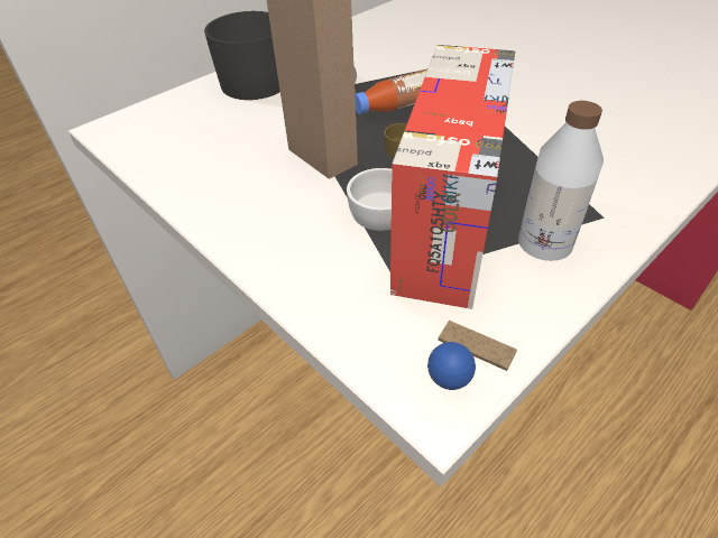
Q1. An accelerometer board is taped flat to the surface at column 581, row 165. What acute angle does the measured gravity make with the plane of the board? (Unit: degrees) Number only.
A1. 28

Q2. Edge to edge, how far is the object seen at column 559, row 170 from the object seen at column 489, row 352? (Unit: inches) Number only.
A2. 5.2

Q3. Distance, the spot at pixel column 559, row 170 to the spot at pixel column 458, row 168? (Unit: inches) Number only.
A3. 5.4

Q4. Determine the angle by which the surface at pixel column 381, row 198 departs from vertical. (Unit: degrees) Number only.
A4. 90

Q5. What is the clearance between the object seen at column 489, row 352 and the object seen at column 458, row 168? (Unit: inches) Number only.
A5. 0.9

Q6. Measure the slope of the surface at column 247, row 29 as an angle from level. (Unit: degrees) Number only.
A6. 87

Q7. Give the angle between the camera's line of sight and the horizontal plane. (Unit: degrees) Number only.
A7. 46

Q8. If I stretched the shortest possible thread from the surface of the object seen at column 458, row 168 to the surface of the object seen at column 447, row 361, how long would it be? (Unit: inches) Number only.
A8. 2.6

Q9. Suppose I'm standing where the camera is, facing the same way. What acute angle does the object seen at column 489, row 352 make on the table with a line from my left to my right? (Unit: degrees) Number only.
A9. 31

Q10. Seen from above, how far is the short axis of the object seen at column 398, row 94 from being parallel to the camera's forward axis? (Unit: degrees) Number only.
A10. 26

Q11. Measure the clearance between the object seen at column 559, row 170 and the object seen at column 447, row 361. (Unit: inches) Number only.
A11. 6.8

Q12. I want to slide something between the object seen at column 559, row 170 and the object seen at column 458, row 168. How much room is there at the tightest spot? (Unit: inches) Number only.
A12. 1.5

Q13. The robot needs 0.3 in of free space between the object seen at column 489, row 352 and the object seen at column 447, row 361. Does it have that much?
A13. yes

